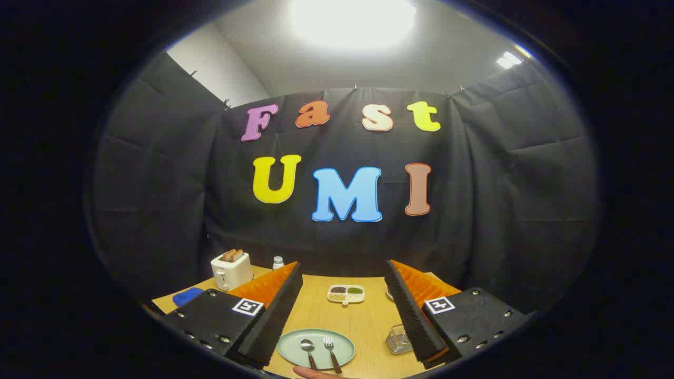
Is the white toaster at (231, 269) at less than 9 inches from the camera?
No
ok so the spot at pixel (382, 295) and the spot at pixel (310, 179), which one is further away from the camera in this shot
The spot at pixel (310, 179)
checking depth order, the spot at pixel (462, 232) or the small jar at (278, 261) nearer the camera?
The small jar at (278, 261)
If I'm looking through this camera, how far away is the spot at pixel (222, 119)?
41.0 inches
Find the distance between the spot at pixel (301, 93) and the camera.
38.7 inches
